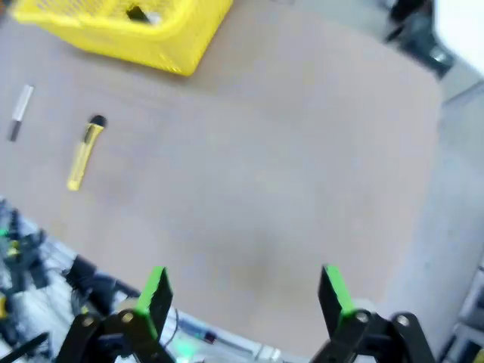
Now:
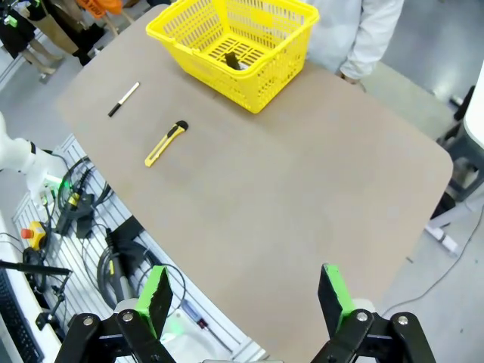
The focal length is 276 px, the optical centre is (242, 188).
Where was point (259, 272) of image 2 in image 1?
[262, 278]
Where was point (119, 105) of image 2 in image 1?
[17, 123]
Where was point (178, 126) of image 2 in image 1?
[95, 125]
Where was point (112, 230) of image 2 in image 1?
[67, 271]
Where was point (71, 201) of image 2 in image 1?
[13, 251]
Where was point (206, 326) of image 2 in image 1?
[215, 338]
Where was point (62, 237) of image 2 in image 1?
[23, 293]
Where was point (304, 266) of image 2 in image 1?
[312, 254]
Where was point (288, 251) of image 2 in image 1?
[288, 243]
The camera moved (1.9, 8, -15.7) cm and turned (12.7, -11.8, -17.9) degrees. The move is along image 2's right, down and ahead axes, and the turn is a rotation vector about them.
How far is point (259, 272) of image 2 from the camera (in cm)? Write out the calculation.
Match in image 1: (262, 278)
Lens distortion: small
Corrected for the turn = (262, 278) rotated by (-12.7, 11.8, 17.9) degrees = (282, 367)
Disparity in y = 367 - 272 = 95 px
Pixels from centre = 367 - 188 = 179 px
Depth = (focal length × move down - pixels from centre × move ahead) / disparity = (276 × 8 - 179 × (-15.7)) / 95 = (2208 - (-2810.3)) / 95 = 5018.3 / 95 = 52.8 cm
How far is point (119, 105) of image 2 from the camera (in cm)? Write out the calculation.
Match in image 1: (17, 123)
Lens distortion: too large to triangulate
Depth by eye ≈ 74.5 cm
